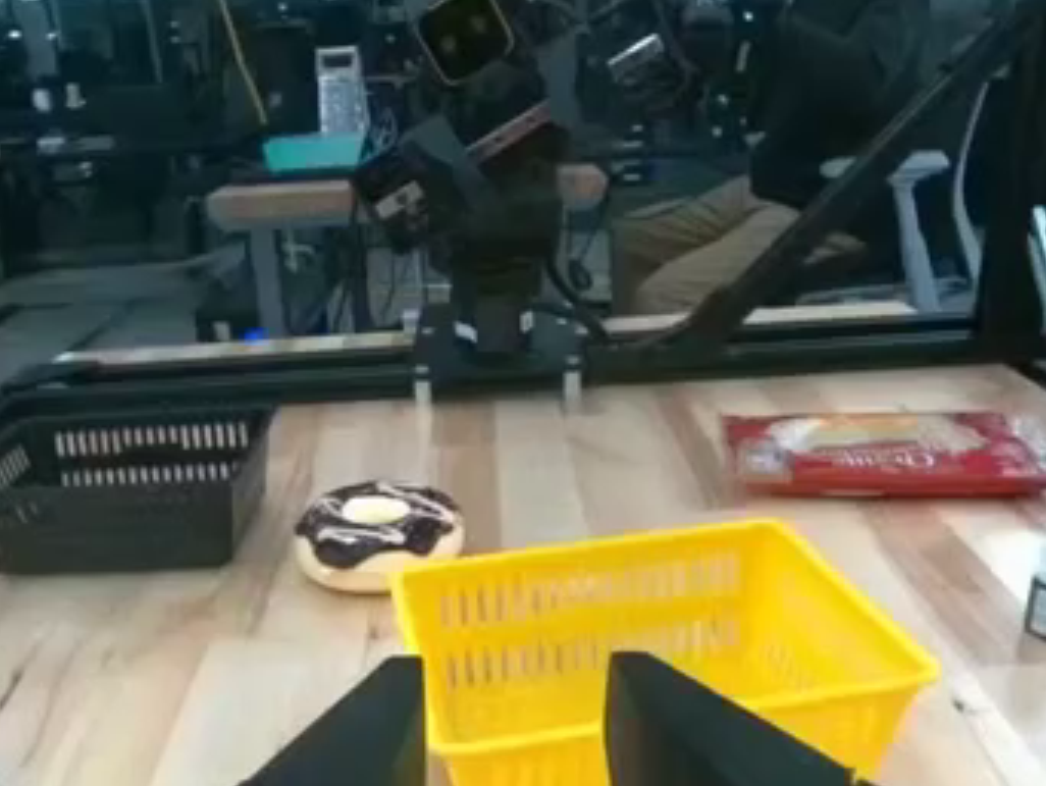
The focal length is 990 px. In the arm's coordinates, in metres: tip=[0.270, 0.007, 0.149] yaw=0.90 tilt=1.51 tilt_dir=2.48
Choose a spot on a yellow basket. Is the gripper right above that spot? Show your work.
Yellow basket: pixel (717, 597)
Where the gripper would land: below the picture
Error right in the picture ≈ 0.089 m
Error up in the picture ≈ 0.256 m
Picture right, in the arm's axes = (cos(yaw), sin(yaw)) = (cos(0.90), sin(0.90)) = (0.622, 0.783)
Picture up, in the arm's axes = (-sin(yaw), cos(yaw)) = (-0.783, 0.622)
Move = error right · picture right + error up · picture up = 0.089 · (0.622, 0.783) + 0.256 · (-0.783, 0.622) = (-0.145, 0.229) m
Goal = tip + move = (0.270, 0.007) + (-0.145, 0.229) = (0.125, 0.236) m
Distance to move = √((-0.145)² + 0.229²) = 0.271 m
Lined up (within 0.02 m)? 0.271 ≥ 0.02, so no
